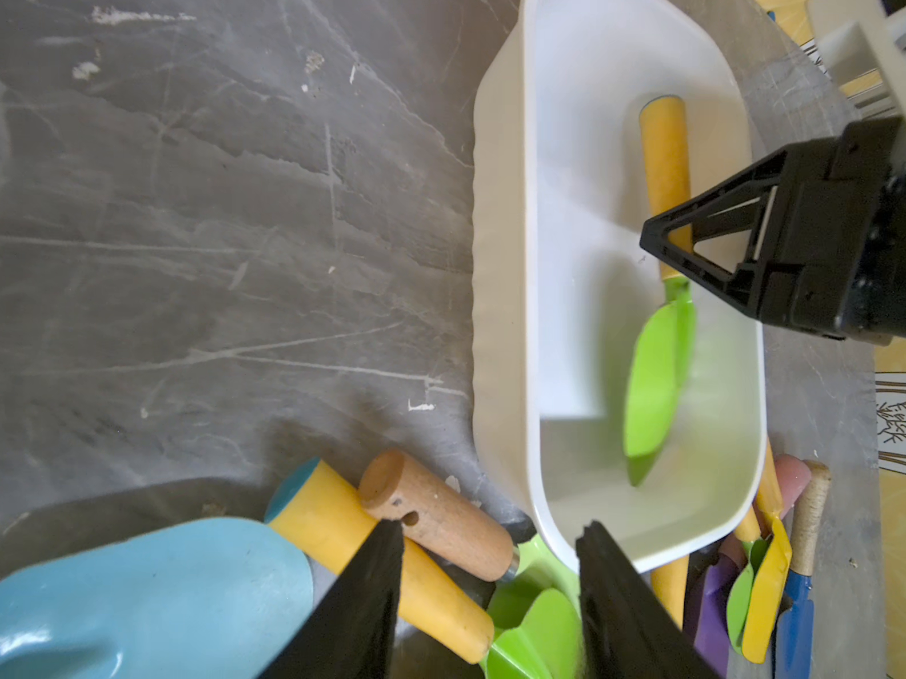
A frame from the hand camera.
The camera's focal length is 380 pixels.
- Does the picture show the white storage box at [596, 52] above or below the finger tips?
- Above
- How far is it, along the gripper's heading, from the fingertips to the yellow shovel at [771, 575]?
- About 0.108 metres
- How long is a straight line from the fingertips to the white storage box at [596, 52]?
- About 0.230 metres
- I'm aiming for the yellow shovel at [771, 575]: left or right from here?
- Right
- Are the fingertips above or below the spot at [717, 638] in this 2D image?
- Above
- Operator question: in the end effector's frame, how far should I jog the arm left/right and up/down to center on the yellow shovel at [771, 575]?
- Right 0.210 metres / down 0.187 metres
